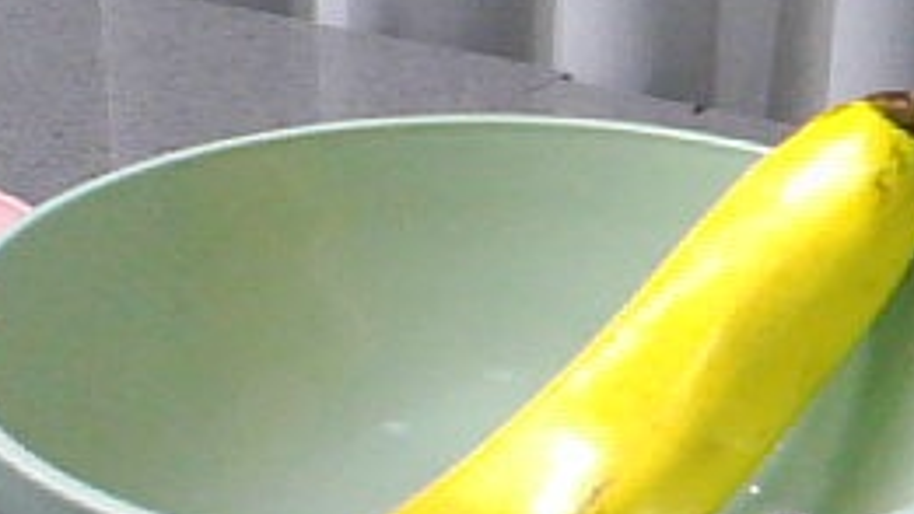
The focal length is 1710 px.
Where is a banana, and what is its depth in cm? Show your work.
Position in the image: (618, 459)
Opposite edges: (622, 309), (762, 460)
Span in the image = √((762 − 622)² + (460 − 309)²) = 206 px
Actual span ≈ 4.1 cm
Depth = focal length × actual span / span in the image = 1710 × 4.1 / 206 = 34.0 cm
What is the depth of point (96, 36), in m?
0.809
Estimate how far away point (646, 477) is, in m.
0.325
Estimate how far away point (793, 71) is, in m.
0.769
